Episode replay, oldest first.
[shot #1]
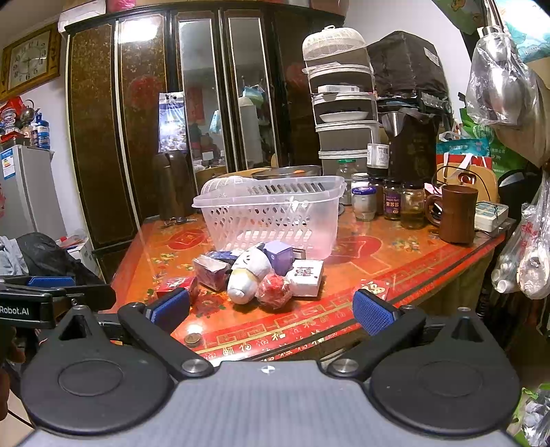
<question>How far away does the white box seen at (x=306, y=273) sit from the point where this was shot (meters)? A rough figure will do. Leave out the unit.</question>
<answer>0.36</answer>
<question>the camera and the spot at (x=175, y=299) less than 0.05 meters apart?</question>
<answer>no</answer>
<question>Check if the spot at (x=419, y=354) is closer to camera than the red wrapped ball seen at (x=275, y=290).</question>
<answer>yes</answer>
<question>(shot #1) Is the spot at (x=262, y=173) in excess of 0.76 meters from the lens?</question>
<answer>yes</answer>
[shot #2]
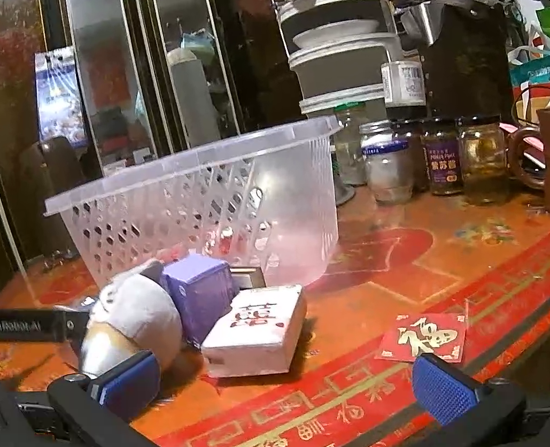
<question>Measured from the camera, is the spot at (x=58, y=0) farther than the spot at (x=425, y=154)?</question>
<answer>yes</answer>
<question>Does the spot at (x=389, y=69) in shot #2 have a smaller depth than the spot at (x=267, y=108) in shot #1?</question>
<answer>yes</answer>
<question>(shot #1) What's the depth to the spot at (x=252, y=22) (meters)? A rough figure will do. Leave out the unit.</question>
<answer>1.23</answer>
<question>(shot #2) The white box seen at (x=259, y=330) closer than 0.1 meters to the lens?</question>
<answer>no</answer>
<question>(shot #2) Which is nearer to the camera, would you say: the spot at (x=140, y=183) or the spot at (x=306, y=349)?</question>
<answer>spot at (x=306, y=349)</answer>
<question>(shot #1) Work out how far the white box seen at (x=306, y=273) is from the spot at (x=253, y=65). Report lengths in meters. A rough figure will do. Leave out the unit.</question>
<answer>1.45</answer>
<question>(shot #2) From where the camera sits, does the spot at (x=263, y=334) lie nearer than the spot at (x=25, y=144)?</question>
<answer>yes</answer>
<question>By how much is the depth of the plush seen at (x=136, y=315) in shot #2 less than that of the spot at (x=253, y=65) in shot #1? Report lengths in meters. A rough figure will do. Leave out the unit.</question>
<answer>1.12</answer>
